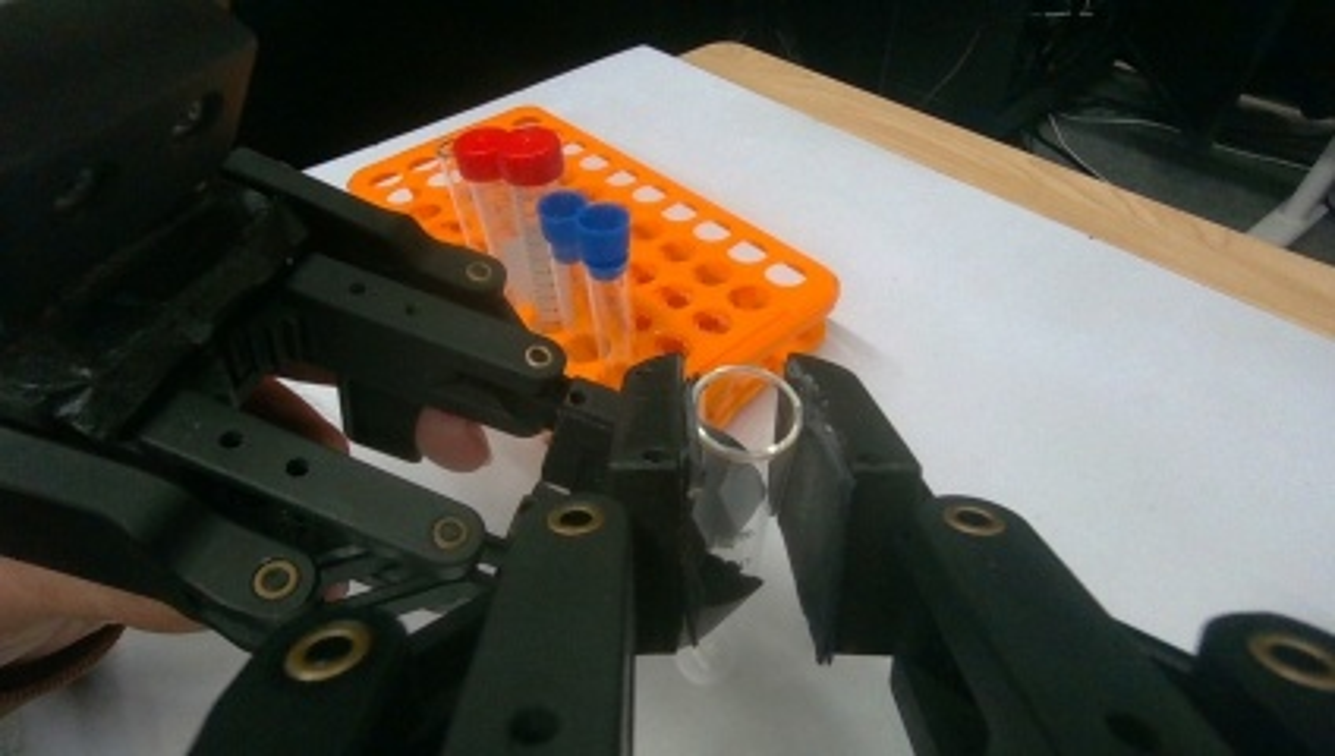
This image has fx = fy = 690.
**Question:** How wide is the red cap at 530,149, for grasping purposes? Reply in plain English.
**Answer:** 0.018 meters

